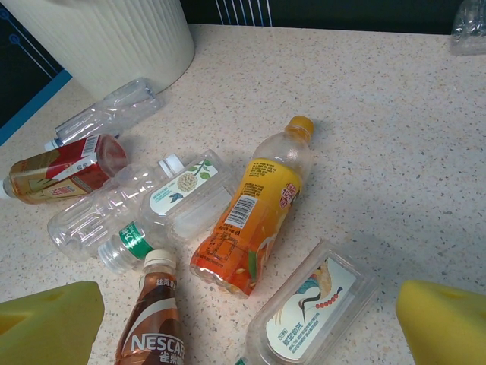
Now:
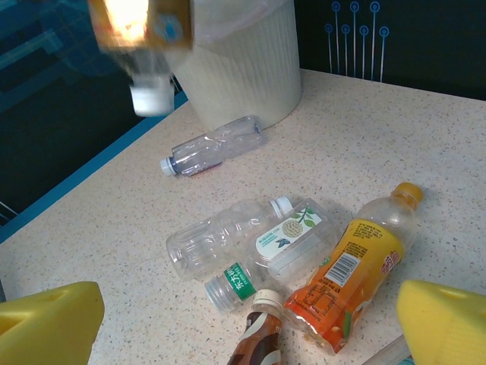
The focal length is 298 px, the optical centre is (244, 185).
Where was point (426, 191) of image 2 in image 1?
[321, 123]
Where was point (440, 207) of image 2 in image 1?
[334, 136]
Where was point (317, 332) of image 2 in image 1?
[222, 279]
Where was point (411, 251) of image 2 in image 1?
[312, 182]
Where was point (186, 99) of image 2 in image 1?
[70, 76]
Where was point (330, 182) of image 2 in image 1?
[232, 133]
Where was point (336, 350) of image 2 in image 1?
[246, 292]
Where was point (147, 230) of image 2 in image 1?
[44, 224]
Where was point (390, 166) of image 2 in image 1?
[287, 106]
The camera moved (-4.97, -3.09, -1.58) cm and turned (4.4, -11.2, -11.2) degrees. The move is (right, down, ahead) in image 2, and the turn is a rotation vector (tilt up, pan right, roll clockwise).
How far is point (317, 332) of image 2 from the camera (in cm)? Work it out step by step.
Match in image 1: (222, 279)
Lens distortion: small
With the camera's turn undone = (222, 279) rotated by (-4.4, 11.2, 11.2) degrees = (260, 304)
Shift in x = 260 - 317 = -57 px
Pixels from centre = 260 - 244 = 16 px
Depth = (focal length * move right - pixels from centre * move ahead) / shift = (298 * (-4.97) - 16 * (-1.58)) / (-57) = (-1481.06 - (-25.28)) / (-57) = -1455.78 / (-57) = 25.5 cm
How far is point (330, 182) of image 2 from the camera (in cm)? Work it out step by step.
Match in image 1: (232, 133)
Lens distortion: small
With the camera's turn undone = (232, 133) rotated by (-4.4, 11.2, 11.2) degrees = (298, 160)
Shift in x = 298 - 330 = -32 px
Pixels from centre = 298 - 244 = 54 px
Depth = (focal length * move right - pixels from centre * move ahead) / shift = (298 * (-4.97) - 54 * (-1.58)) / (-32) = (-1481.06 - (-85.32)) / (-32) = -1395.74 / (-32) = 43.6 cm
